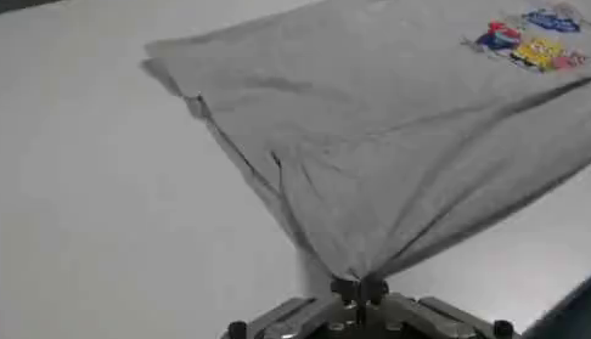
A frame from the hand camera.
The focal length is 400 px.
<question>Please estimate how far pixel (415, 88) lies from pixel (439, 118).
a. 10.8 centimetres
b. 20.1 centimetres
c. 5.8 centimetres</question>
<answer>c</answer>
<question>Estimate the true distance between pixel (146, 334) and pixel (502, 7).
a. 24.0 centimetres
b. 11.8 centimetres
c. 48.9 centimetres</question>
<answer>c</answer>
<question>What is the depth value of pixel (146, 334)?
a. 13.5 centimetres
b. 4.6 centimetres
c. 23.1 centimetres
d. 7.9 centimetres</question>
<answer>c</answer>
<question>How far is pixel (56, 338) from where the picture was taken?
a. 10.7 centimetres
b. 23.4 centimetres
c. 4.9 centimetres
d. 2.2 centimetres</question>
<answer>b</answer>
<question>What's the depth to pixel (502, 7)?
a. 81.9 centimetres
b. 146.9 centimetres
c. 45.7 centimetres</question>
<answer>c</answer>
